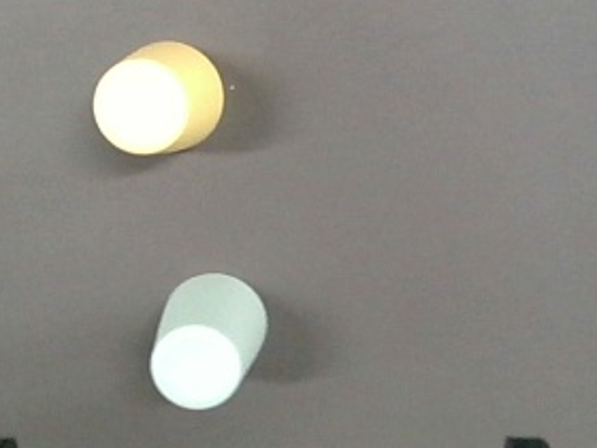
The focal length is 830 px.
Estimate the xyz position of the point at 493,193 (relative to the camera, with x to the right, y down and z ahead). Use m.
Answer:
(0.137, -0.022, 0.581)

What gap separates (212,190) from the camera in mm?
585

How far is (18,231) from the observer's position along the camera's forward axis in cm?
59.5

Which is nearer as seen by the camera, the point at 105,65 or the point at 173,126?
the point at 173,126

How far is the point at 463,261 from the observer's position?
593 mm

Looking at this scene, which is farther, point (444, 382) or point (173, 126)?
point (444, 382)

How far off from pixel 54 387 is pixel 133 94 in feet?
0.85

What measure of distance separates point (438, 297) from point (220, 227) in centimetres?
16.4

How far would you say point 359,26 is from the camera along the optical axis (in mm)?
556

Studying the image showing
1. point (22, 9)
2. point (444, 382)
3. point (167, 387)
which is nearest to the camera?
point (167, 387)

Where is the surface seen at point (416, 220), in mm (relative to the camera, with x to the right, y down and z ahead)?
(84, -3, 587)

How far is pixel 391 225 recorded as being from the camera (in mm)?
588

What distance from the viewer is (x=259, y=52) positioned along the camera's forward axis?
56.2 centimetres

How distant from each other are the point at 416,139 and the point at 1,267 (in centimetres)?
31.3

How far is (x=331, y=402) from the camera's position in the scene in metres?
0.62

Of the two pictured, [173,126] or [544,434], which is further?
[544,434]

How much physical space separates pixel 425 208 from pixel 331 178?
70 millimetres

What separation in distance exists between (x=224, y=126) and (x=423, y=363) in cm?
22.5

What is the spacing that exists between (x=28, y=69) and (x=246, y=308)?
224mm

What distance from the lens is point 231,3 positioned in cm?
55.4

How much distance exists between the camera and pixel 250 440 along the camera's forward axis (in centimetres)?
62.9

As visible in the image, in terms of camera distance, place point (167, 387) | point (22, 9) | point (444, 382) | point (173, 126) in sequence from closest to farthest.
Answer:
point (173, 126)
point (167, 387)
point (22, 9)
point (444, 382)

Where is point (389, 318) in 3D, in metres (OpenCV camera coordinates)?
(0.066, 0.068, 0.604)
